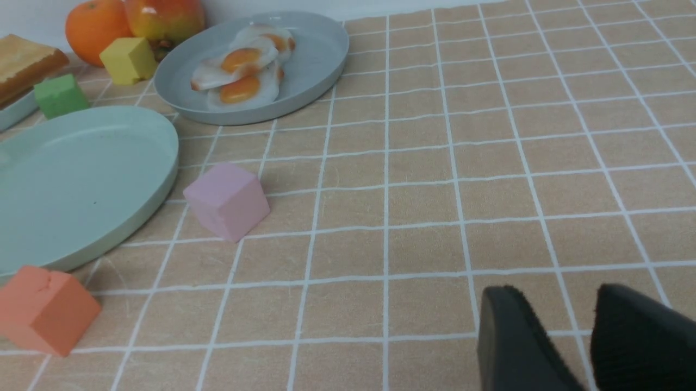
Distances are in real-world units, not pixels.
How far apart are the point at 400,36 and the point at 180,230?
11.74 inches

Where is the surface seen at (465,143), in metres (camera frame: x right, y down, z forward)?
(0.079, -0.045, 0.365)

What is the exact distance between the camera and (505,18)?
49.7cm

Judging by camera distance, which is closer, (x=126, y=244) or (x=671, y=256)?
(x=671, y=256)

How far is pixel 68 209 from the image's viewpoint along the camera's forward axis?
14.60 inches

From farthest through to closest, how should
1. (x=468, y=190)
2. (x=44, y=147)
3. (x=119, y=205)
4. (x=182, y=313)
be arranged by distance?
(x=44, y=147), (x=119, y=205), (x=468, y=190), (x=182, y=313)

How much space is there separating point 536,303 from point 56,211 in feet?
1.121

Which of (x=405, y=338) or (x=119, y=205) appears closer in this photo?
(x=405, y=338)

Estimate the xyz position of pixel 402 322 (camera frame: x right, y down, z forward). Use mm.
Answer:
(23, 63, 265)

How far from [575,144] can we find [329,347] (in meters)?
0.223

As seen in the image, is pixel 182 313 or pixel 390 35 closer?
pixel 182 313

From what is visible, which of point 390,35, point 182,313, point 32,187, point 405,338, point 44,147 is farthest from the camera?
point 390,35

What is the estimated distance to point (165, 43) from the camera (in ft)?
1.679

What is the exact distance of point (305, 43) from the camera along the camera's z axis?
509 mm

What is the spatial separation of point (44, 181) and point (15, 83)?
0.496ft

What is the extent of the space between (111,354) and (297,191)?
15.3 cm

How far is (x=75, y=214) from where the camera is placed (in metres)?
0.364

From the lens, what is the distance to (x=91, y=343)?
0.283m

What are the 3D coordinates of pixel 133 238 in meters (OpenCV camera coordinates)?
(-0.155, 0.023, 0.342)

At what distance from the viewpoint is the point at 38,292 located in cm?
27.0

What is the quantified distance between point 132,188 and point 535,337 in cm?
35.2

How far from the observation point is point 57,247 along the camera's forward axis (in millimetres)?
340

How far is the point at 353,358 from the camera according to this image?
254 millimetres
